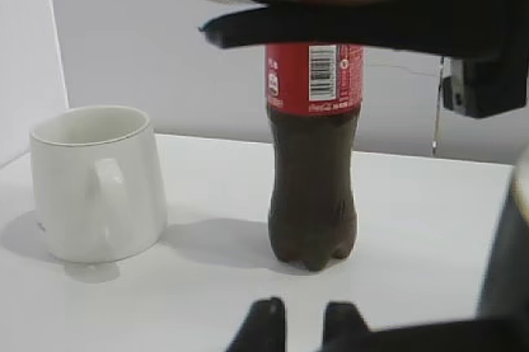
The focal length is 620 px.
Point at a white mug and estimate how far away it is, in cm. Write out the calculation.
Pixel: (101, 205)
Endpoints: (34, 193), (160, 175)
Size in pixels = sqrt((160 - 34)**2 + (193 - 175)**2) = 127 px
Actual size ~ 8.5 cm
Depth = focal length * actual size / size in pixels = 620 * 8.5 / 127 = 41.5 cm
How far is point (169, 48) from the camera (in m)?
0.656
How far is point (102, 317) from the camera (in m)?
0.385
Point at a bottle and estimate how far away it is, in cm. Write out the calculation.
Pixel: (312, 79)
Endpoints: (275, 157), (350, 157)
Size in pixels = 350 - 275 = 75 px
Actual size ~ 5.0 cm
Depth = focal length * actual size / size in pixels = 620 * 5.0 / 75 = 41.3 cm
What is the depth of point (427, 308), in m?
0.391
